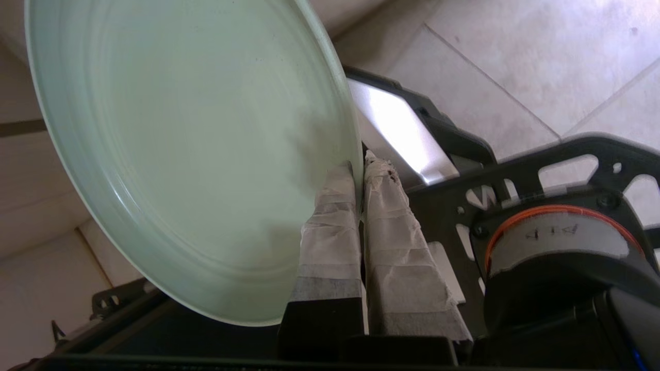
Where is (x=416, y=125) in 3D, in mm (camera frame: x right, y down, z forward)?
(124, -89, 484)

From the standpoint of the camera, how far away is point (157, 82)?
180 mm

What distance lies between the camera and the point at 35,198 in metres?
0.592

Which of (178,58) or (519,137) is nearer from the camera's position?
(178,58)

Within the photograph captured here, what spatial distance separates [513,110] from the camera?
2.093ft

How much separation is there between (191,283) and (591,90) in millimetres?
702

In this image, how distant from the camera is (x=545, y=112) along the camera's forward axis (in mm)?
617

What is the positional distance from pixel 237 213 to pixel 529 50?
0.632 metres

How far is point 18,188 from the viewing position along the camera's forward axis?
0.510 m

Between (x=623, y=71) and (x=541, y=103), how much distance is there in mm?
124

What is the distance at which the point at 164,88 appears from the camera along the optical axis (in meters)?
0.181

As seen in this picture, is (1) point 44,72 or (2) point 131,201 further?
(2) point 131,201

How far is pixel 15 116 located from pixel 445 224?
1.608ft

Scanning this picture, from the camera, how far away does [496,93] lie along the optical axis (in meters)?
0.640

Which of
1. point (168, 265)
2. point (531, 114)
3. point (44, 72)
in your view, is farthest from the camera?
point (531, 114)

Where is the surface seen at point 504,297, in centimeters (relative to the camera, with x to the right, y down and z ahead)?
(10.9, 7.0, 20.7)

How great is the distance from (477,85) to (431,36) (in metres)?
0.134

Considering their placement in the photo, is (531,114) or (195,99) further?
(531,114)

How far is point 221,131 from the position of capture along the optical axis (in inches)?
7.24

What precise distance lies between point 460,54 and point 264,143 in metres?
0.597

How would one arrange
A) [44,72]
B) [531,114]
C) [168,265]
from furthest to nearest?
[531,114]
[168,265]
[44,72]

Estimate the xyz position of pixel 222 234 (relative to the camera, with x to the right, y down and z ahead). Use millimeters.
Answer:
(-68, 30, 207)

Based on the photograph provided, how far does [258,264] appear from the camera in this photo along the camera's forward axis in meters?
0.201
